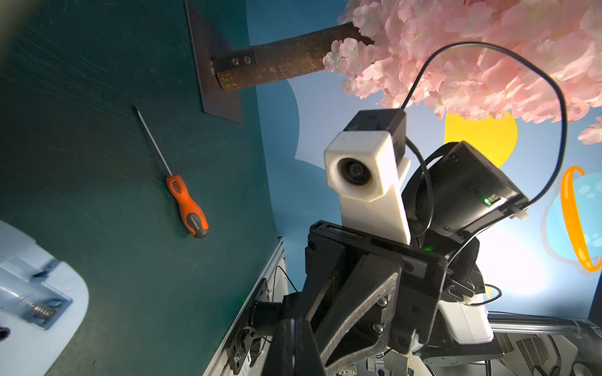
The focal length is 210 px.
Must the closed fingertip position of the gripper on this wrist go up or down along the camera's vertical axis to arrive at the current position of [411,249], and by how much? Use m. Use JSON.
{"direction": "up", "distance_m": 0.021}

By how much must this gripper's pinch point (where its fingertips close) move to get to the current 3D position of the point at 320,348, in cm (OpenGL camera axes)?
(1.2, -1.9, -1.3)

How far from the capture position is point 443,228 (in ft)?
0.610

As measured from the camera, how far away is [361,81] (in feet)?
1.008

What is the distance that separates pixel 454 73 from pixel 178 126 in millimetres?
337

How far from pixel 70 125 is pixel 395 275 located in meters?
0.255

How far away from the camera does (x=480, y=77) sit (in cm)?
22.8

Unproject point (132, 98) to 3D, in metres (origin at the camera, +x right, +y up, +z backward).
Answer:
(-0.166, 0.098, -0.212)

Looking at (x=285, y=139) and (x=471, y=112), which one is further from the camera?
(x=285, y=139)

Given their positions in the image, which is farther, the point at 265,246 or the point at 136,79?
the point at 265,246

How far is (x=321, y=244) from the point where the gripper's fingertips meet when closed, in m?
0.065

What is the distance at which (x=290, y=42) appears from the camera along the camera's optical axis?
1.057 ft

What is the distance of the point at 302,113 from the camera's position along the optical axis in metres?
0.586

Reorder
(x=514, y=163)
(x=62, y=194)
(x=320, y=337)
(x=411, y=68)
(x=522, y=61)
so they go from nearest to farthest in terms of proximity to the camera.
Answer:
(x=320, y=337)
(x=62, y=194)
(x=522, y=61)
(x=411, y=68)
(x=514, y=163)

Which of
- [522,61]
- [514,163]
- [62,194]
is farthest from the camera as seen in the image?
[514,163]

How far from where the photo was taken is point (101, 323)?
0.176 metres

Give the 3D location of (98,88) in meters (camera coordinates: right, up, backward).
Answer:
(-0.172, 0.093, -0.182)

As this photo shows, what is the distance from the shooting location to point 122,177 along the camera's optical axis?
199 millimetres

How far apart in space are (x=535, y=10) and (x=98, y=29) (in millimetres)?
381

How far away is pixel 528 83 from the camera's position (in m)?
0.201

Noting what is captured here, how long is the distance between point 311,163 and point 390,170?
526 mm

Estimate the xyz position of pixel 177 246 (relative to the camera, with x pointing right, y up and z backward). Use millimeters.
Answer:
(-150, -51, -263)

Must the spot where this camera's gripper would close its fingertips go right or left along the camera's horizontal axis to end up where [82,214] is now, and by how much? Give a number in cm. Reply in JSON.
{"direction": "left", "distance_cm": 17.0}

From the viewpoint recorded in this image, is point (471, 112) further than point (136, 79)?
Yes

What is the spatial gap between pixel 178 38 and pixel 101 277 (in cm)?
28.3

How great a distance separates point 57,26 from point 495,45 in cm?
37.5

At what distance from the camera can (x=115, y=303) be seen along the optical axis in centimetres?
18.8
